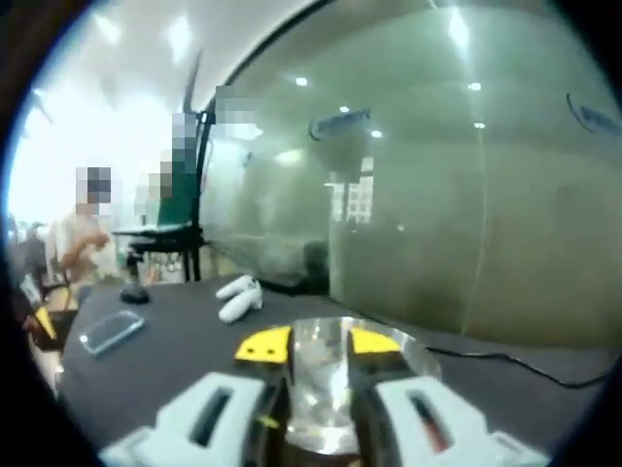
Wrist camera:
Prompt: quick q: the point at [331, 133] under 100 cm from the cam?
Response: Yes

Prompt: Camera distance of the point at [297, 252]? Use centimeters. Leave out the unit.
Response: 74.0

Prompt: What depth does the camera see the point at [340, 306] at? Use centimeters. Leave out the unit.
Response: 50.5

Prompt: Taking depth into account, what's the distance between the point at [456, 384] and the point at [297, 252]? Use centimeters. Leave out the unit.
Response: 63.8

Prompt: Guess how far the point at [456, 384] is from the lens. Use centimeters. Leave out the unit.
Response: 19.1

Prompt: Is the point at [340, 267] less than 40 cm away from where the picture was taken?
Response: No

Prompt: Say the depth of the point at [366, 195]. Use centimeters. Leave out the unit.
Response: 52.2

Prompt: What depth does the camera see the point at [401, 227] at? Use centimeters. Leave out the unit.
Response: 45.9

